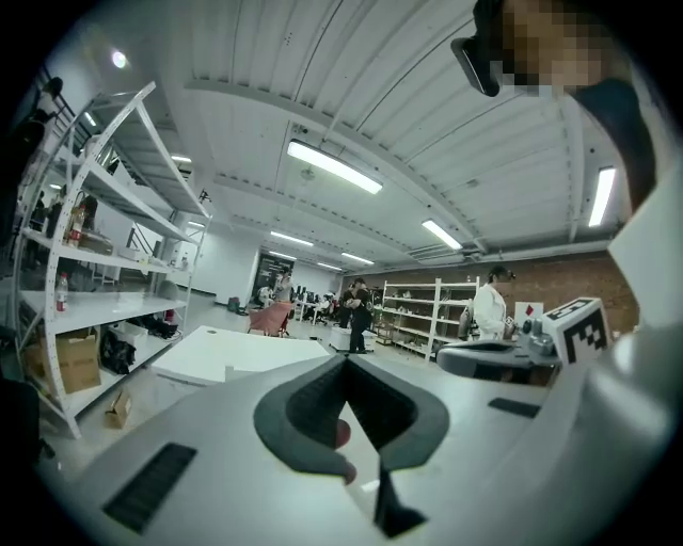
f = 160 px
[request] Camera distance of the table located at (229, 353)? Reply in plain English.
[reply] Around 64.4 cm.
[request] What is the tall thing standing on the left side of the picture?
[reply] A white metal shelving unit
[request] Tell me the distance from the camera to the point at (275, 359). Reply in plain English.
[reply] That's 73.6 cm.
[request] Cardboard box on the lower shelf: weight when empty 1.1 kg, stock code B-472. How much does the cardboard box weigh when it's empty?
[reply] 1.1 kg
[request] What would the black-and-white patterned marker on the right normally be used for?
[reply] Helping cameras track position
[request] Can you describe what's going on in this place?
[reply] This is a large indoor workspace seen through a fisheye lens, with a gripper's dark jaws in the foreground. Shelves and white tables fill the room, and several people are standing or working in the background. Long bright lights hang from the pale, ridged ceiling.
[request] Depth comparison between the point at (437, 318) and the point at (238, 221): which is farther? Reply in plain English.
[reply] The point at (238, 221) is deeper.
